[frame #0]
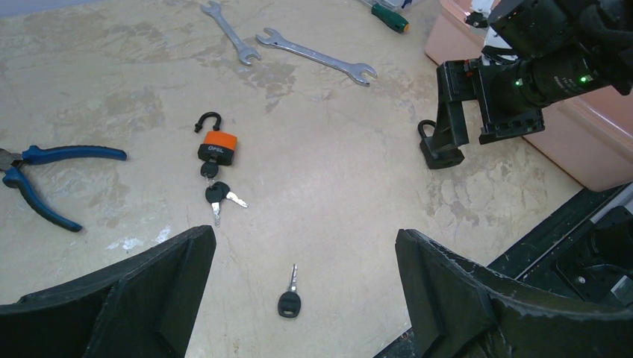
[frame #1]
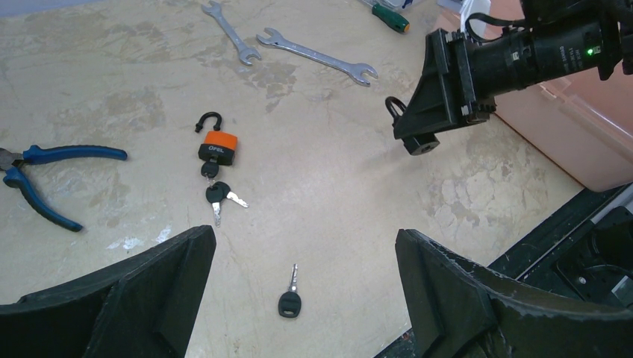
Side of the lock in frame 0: left.
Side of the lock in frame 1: left.
